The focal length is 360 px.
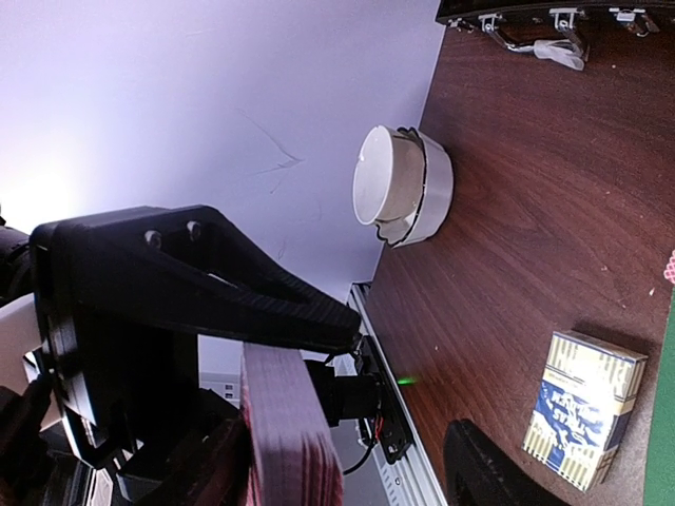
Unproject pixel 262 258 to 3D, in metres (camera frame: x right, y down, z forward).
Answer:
(-0.027, 0.003, 0.119)

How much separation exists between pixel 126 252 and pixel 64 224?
2.4cm

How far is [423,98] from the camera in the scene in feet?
1.583

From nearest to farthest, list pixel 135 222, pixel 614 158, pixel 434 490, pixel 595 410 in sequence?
pixel 135 222 → pixel 595 410 → pixel 614 158 → pixel 434 490

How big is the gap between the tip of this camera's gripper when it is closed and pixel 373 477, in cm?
47.0

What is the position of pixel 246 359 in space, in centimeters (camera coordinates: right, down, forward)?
(-2.3, 2.6, 8.0)

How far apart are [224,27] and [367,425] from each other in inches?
23.95

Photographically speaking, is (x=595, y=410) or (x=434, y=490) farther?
(x=434, y=490)

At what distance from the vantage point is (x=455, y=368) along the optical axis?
13.18 inches

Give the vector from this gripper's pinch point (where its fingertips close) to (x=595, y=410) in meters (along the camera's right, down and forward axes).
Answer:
(0.148, 0.040, 0.068)

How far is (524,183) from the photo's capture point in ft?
0.877

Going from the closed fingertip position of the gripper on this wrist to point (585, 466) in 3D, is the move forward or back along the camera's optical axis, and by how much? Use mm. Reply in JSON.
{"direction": "forward", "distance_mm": 62}

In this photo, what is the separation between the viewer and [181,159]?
0.473 meters

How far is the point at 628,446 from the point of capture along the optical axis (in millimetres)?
145

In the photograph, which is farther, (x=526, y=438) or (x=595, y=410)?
(x=526, y=438)

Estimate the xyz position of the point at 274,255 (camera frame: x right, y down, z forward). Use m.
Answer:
(-0.112, 0.008, 0.585)

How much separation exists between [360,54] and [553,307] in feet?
1.303

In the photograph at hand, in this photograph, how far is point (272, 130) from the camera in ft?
1.570

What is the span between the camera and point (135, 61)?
0.384m

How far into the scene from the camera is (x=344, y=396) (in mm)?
444

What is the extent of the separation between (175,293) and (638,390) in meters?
0.236

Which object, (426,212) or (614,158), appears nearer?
(614,158)

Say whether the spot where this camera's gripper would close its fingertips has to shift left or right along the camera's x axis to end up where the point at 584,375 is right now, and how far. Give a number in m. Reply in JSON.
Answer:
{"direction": "right", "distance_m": 0.145}

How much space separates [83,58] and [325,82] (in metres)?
0.354

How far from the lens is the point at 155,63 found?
0.394m

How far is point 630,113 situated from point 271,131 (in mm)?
431

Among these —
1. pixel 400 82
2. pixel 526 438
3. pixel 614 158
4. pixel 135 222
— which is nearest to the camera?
pixel 135 222
